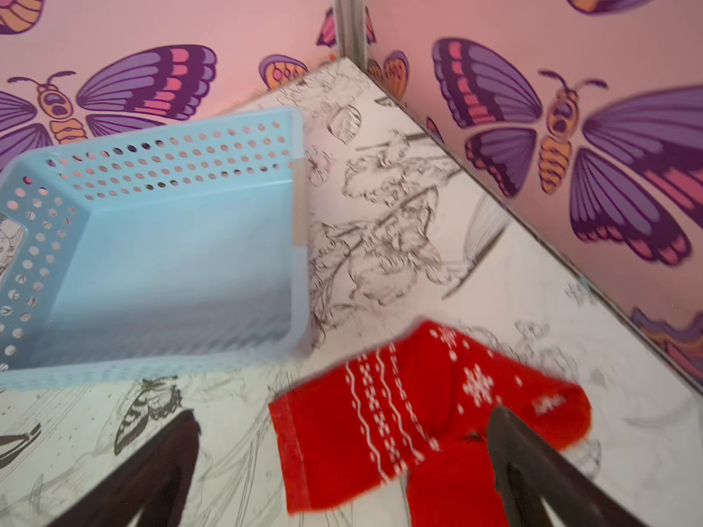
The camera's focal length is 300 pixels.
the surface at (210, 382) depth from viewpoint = 251 mm.
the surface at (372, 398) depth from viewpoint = 230 mm.
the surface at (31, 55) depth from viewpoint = 306 mm.
